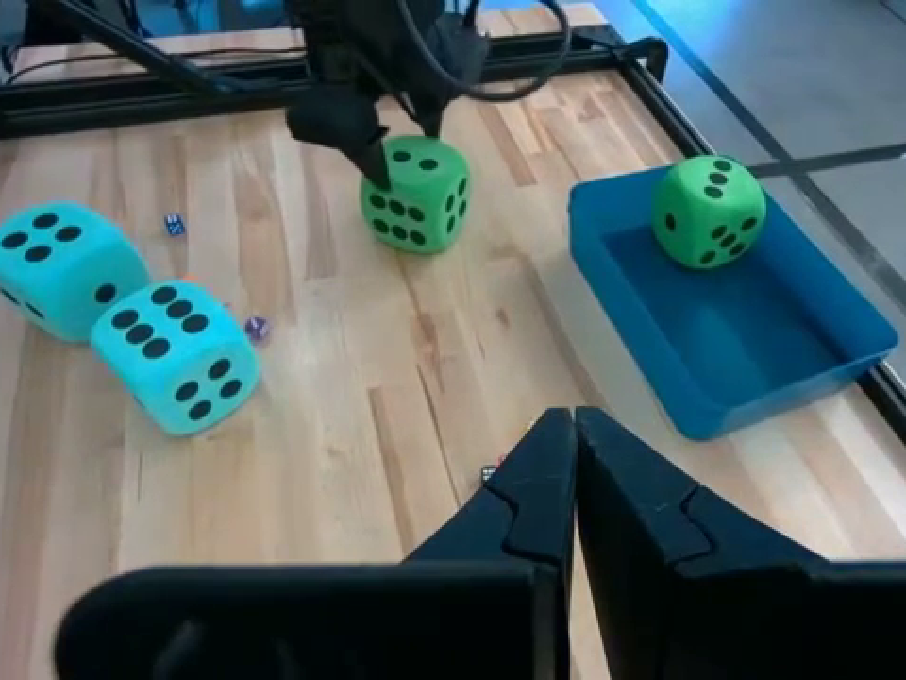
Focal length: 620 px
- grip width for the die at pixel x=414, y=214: 4 in.
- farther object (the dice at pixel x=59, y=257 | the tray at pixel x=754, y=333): The tray.
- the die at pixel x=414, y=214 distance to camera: 22 in.
